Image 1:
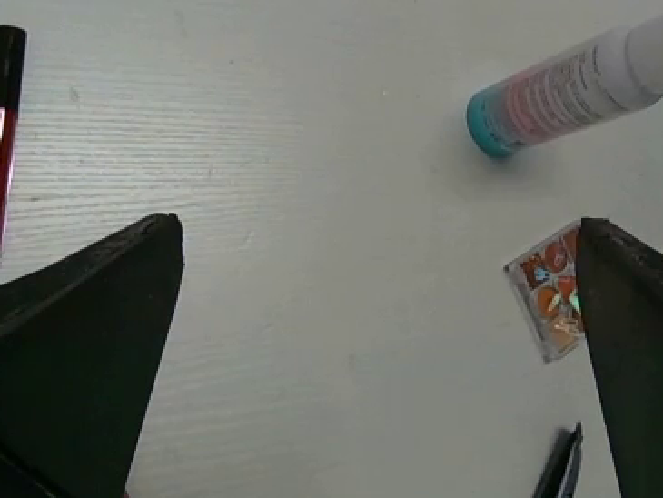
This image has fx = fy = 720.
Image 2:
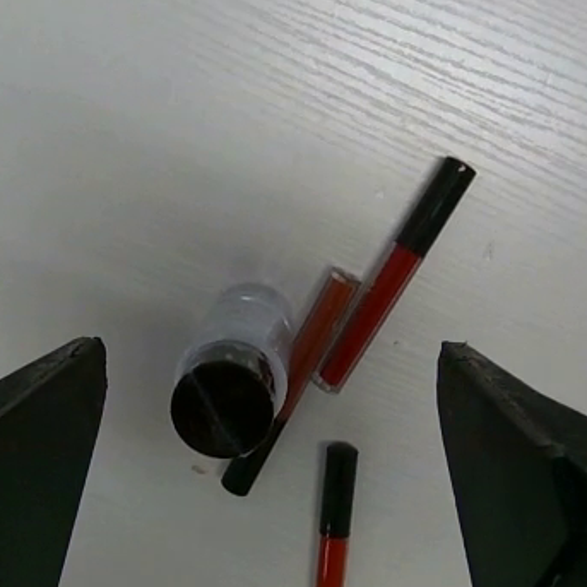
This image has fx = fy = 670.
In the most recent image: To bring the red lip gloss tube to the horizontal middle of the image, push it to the left.
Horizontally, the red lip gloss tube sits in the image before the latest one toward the left.
